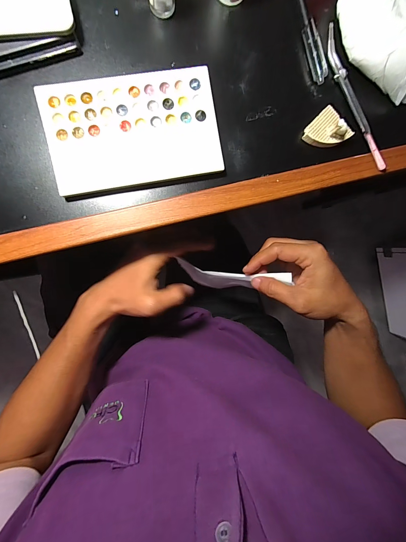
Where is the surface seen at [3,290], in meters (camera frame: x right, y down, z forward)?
(-0.764, 0.074, 0.977)

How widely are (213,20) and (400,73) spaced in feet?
0.596

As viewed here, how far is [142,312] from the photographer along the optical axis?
0.292m

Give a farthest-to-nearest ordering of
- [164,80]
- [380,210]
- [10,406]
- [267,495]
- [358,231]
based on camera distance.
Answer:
[358,231] > [380,210] > [10,406] > [164,80] > [267,495]

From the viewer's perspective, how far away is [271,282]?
0.301m

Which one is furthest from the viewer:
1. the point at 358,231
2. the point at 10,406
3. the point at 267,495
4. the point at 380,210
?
the point at 358,231

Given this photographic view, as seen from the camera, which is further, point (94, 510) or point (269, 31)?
point (269, 31)

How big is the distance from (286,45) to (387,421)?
435mm

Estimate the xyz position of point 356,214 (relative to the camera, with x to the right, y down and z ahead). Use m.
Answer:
(0.675, -0.247, 1.120)

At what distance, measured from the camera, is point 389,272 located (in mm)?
1079

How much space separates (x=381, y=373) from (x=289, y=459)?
200mm

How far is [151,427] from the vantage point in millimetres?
246

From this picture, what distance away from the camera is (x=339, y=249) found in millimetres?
1226

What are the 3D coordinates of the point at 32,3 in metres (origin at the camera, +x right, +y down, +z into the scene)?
(-0.136, -0.213, 0.203)

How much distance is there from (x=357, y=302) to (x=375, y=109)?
0.214 metres

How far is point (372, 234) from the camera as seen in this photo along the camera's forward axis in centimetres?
110.8

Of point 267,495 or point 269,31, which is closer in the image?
point 267,495

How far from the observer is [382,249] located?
109.4 centimetres

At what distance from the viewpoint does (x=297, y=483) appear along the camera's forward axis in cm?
18.3

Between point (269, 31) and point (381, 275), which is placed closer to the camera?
point (269, 31)

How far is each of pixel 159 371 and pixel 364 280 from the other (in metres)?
1.197

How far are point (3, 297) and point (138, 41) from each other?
1082 millimetres

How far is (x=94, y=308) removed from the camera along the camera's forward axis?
0.299 meters
